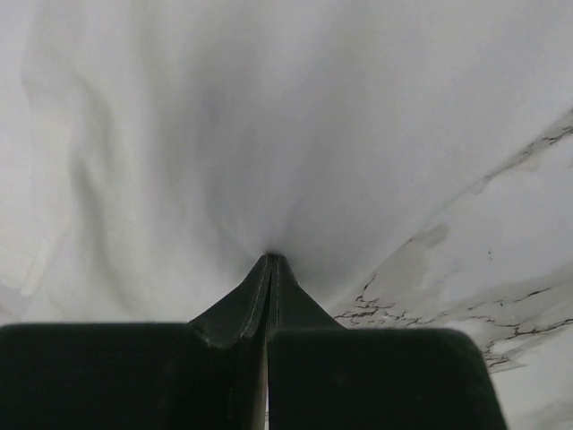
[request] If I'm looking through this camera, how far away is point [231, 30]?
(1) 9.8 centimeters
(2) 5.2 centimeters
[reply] 1
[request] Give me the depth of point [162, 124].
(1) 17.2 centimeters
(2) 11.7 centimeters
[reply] 2
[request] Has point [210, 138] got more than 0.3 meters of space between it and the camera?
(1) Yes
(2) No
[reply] 2
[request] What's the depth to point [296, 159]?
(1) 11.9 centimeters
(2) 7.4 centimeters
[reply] 1
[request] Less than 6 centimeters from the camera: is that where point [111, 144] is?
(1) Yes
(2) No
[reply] 2
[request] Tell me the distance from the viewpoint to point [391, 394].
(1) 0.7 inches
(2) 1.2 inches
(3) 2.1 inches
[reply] 2
